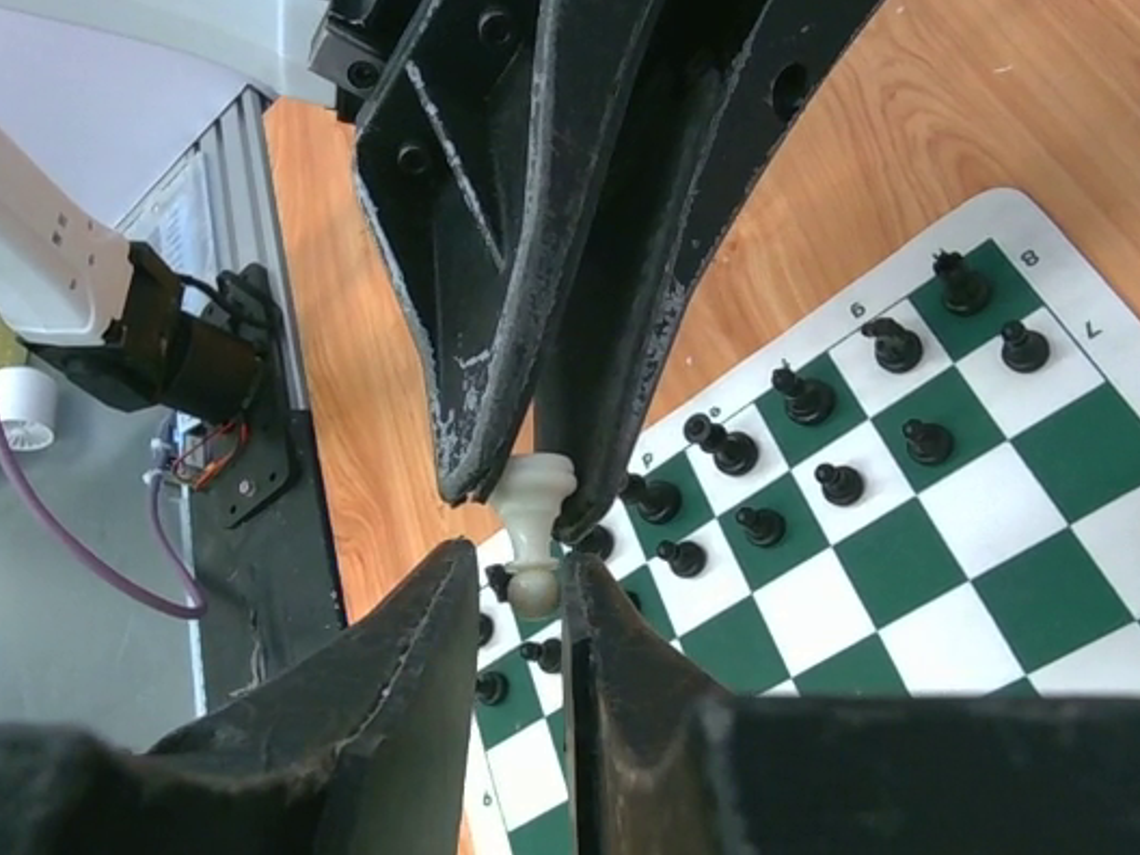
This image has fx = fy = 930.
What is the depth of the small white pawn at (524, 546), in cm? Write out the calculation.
Physical size ≈ 2.4 cm
Opposite edges: (515, 613), (537, 454)
Size in pixels = √((537 − 515)² + (613 − 454)²) = 161 px
Depth = focal length × physical size / size in pixels = 930 × 2.4 / 161 = 13.9 cm
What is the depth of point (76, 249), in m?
0.48
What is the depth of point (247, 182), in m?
0.74
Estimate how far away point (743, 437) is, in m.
0.39
